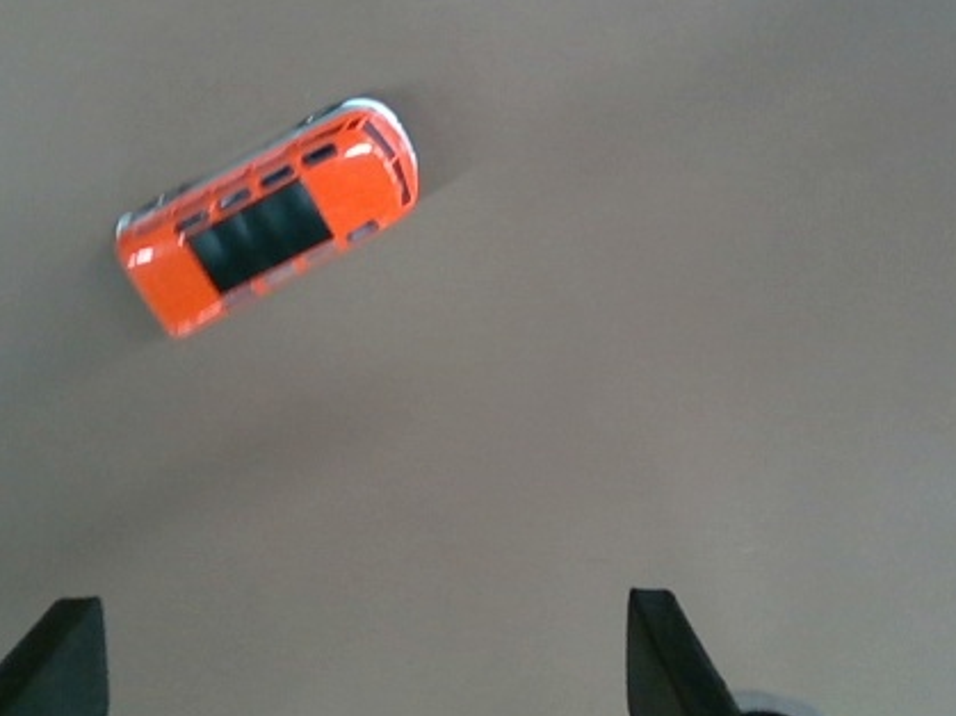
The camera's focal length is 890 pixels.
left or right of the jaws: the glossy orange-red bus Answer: left
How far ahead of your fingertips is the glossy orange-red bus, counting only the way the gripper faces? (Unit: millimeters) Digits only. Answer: 180
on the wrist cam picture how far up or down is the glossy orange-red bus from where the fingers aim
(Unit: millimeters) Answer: up: 61
